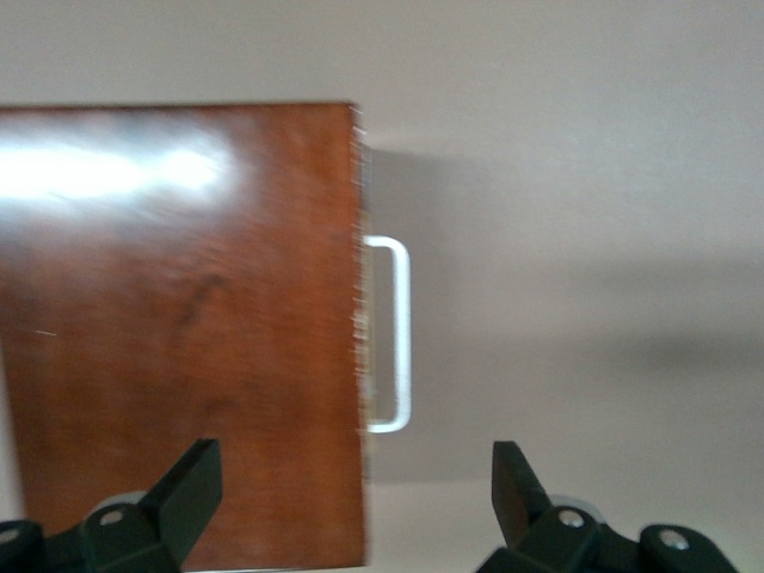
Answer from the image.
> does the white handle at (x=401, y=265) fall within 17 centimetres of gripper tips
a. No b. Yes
a
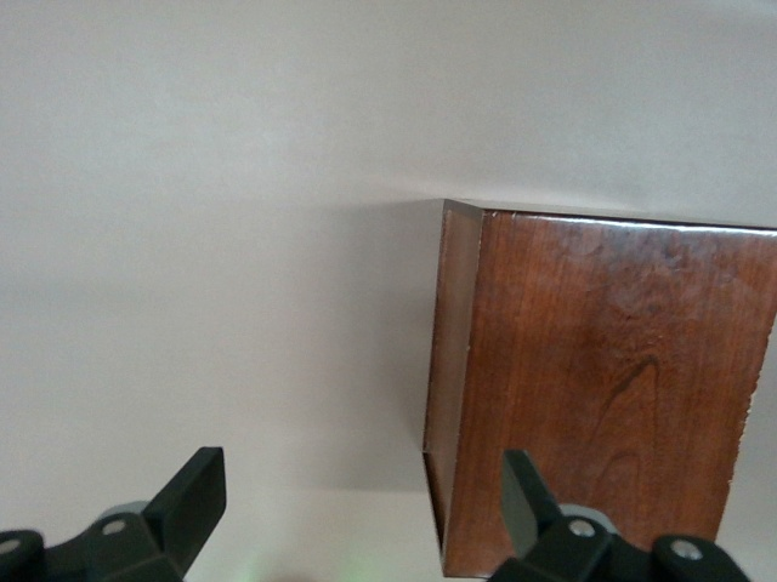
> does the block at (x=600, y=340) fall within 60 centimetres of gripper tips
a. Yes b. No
a
